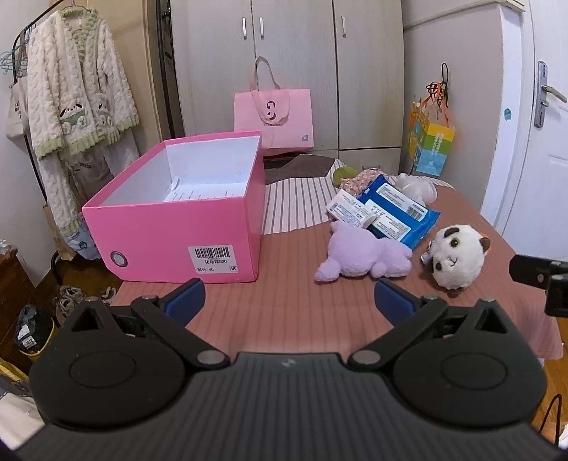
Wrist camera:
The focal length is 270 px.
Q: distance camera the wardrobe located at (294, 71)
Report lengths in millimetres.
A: 982 millimetres
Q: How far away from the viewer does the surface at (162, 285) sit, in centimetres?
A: 28.4 centimetres
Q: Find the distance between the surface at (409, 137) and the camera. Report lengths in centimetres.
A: 97.1 centimetres
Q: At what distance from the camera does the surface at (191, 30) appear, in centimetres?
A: 83.5 centimetres
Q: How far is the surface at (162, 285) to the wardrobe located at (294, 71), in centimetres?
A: 100.4 centimetres
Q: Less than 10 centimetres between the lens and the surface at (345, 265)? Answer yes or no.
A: no
